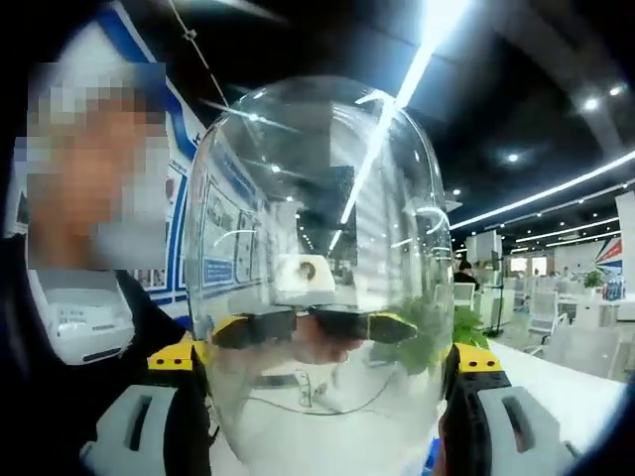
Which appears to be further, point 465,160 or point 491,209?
point 491,209

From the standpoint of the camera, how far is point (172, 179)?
146.5 cm

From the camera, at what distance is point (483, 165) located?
229.3cm

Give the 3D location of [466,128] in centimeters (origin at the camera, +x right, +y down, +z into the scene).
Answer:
(171.1, -140.8, 184.1)

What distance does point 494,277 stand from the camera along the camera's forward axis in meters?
2.87

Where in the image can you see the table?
(561, 397)

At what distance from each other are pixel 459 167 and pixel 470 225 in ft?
7.29

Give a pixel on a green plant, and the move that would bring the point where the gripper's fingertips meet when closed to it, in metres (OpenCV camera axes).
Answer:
(466,327), offset (0.377, 0.175, 0.324)

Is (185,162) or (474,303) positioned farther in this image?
(474,303)

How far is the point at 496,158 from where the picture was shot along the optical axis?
2042 mm

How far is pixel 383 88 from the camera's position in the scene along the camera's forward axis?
1664 mm

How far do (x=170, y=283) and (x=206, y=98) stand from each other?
1989 millimetres

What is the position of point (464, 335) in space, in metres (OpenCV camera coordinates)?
(0.373, 0.245, 0.436)

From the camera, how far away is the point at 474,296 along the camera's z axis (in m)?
3.18

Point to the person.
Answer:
[78, 327]

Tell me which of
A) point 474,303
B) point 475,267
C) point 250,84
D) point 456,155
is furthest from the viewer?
point 475,267

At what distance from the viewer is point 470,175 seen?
2613 mm

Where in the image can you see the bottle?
(430,457)

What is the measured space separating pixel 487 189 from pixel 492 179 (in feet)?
1.03

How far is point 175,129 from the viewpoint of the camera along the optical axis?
4.407 feet

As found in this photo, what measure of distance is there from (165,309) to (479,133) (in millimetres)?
3916
